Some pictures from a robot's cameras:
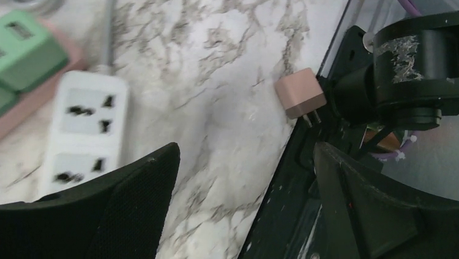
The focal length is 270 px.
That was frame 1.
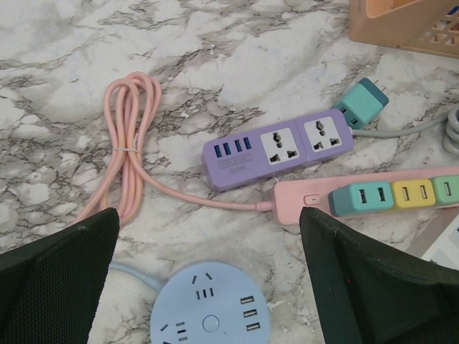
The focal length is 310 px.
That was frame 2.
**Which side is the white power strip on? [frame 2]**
right

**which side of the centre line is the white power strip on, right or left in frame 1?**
left

